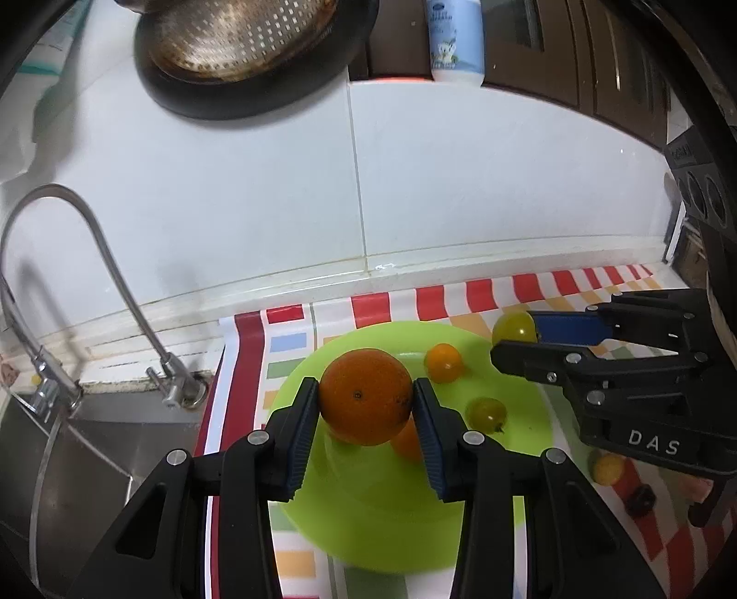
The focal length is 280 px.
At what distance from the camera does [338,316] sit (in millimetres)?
308

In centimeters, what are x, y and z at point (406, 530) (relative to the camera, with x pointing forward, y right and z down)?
(13.7, 2.6, 13.5)

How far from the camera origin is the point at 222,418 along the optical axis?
0.225 m

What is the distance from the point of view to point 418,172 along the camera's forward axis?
25.3 centimetres

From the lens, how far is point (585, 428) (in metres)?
0.070

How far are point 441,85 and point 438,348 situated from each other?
24.7 cm

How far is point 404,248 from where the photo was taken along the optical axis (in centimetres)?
30.4

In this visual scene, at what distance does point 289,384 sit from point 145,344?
9.64 inches

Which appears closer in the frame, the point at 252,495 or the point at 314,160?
the point at 252,495

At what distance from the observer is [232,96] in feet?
0.521

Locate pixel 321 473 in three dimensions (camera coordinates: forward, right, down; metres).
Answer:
(0.174, -0.030, 0.112)

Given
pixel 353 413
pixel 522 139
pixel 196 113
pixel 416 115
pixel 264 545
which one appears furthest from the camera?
pixel 522 139

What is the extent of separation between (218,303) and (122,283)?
130mm

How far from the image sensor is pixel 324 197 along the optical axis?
256mm

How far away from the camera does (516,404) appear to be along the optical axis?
7.65 inches

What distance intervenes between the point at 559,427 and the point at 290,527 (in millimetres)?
224

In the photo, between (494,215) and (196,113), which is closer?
(196,113)

